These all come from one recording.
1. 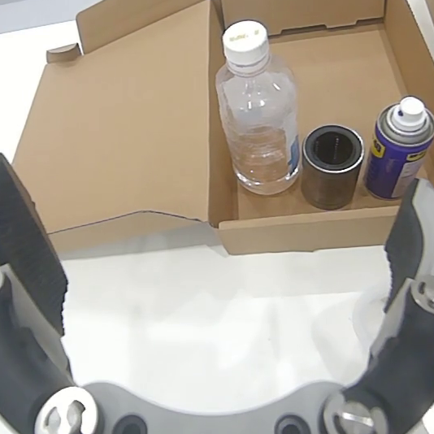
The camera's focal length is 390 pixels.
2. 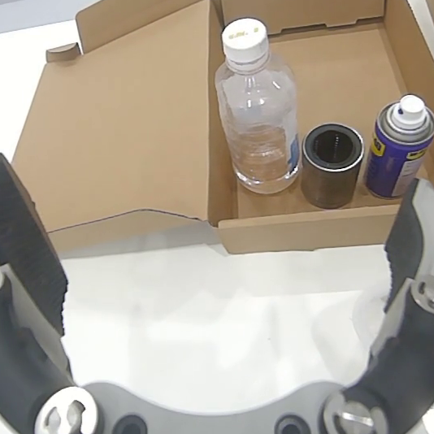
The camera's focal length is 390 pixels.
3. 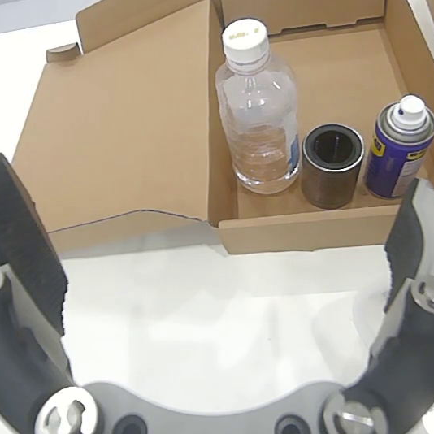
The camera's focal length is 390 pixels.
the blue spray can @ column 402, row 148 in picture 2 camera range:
0.295 m
